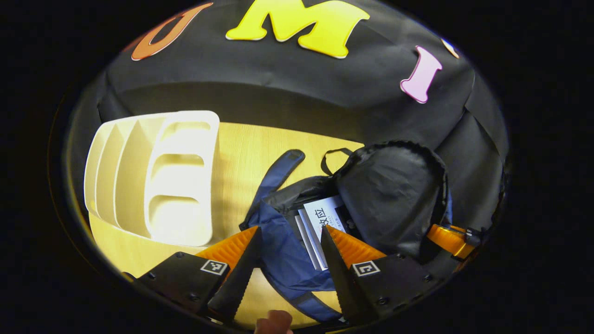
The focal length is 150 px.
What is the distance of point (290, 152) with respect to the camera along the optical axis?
444 mm

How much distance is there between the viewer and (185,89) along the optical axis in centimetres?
28.4

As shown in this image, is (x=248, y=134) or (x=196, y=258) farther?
(x=248, y=134)

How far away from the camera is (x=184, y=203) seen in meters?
0.149

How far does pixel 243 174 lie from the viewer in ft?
1.204

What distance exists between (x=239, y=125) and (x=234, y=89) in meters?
0.160

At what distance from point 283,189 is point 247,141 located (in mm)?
231

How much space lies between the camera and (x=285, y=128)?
1.694ft

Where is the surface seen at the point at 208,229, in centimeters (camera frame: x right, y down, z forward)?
(-11.1, 8.7, 14.5)

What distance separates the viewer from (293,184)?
31.7cm

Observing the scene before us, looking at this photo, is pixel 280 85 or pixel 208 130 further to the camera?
pixel 280 85

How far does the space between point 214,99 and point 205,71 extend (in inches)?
4.46

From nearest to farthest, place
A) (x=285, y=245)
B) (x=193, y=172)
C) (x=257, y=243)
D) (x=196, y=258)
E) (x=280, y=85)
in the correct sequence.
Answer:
(x=196, y=258) < (x=257, y=243) < (x=193, y=172) < (x=285, y=245) < (x=280, y=85)

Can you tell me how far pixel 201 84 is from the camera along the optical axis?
28.9 centimetres

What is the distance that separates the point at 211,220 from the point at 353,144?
0.600 m

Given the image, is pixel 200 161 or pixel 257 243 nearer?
pixel 257 243

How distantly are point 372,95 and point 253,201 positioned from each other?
19.20 inches

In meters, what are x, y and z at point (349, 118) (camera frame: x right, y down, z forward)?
(0.189, -0.204, 0.471)

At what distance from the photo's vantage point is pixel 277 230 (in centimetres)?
27.7

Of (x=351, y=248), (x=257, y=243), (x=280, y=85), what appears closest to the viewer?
(x=351, y=248)

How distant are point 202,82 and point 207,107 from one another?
107mm

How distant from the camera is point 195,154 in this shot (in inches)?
6.81

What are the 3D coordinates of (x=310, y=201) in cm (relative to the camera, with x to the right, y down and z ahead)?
(3.2, 8.1, 31.7)
